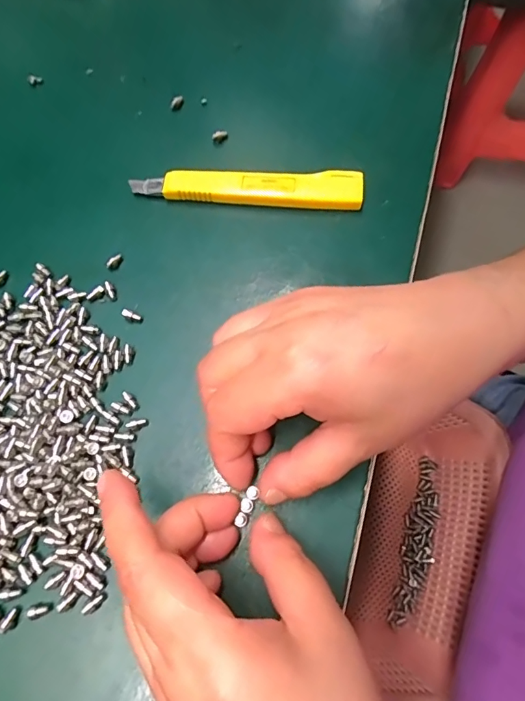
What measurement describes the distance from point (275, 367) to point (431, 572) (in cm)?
30.6

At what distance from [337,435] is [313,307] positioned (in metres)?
0.053

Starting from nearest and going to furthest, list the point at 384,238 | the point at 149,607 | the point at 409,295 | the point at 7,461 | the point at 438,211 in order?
the point at 149,607 → the point at 409,295 → the point at 7,461 → the point at 384,238 → the point at 438,211

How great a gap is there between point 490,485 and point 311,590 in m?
0.257

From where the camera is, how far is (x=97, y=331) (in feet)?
0.790

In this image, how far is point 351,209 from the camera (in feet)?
0.841

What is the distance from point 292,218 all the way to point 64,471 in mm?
178

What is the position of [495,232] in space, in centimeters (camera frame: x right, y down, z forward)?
(64.3, -32.6, 125.2)

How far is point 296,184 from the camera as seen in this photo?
0.846 ft

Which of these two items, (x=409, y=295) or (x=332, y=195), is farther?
(x=332, y=195)

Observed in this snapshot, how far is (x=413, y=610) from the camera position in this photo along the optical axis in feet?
1.230

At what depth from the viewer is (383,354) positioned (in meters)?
0.168

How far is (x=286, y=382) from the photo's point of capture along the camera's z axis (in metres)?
0.170

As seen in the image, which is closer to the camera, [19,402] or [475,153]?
[19,402]

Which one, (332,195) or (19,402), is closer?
(19,402)

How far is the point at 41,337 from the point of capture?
9.44 inches

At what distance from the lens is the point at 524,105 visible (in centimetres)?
136.8

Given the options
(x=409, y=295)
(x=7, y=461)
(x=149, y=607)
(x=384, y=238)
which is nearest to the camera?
(x=149, y=607)

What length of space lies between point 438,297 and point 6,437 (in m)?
0.210

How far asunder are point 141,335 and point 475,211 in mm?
1218

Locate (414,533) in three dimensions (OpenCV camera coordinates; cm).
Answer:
(13.2, 15.8, 39.3)

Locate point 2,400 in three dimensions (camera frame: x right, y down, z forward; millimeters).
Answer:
(-132, 25, 231)

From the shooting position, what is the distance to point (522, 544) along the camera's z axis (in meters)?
0.224
